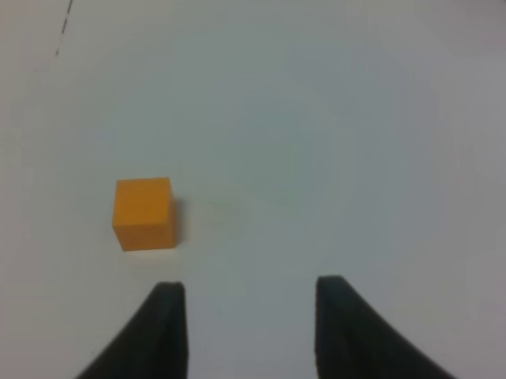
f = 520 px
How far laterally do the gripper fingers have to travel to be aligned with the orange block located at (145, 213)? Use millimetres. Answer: 61 to the left
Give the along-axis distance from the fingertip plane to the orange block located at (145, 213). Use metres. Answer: 0.236
